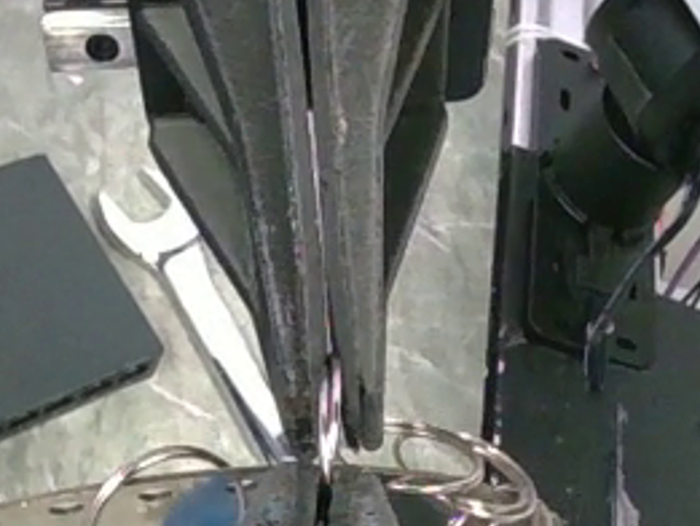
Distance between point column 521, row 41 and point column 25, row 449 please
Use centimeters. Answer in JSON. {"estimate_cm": 36.8}
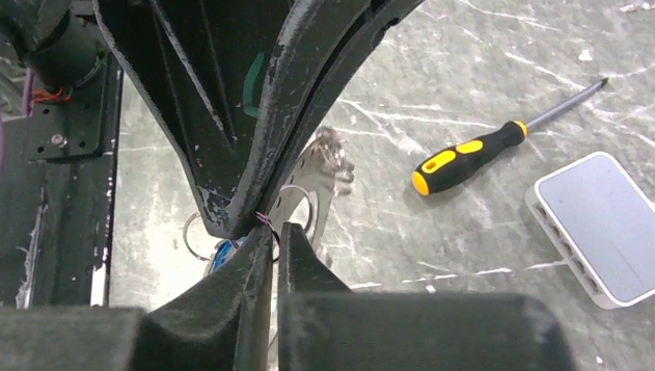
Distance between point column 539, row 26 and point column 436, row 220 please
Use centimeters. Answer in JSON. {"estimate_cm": 21.9}
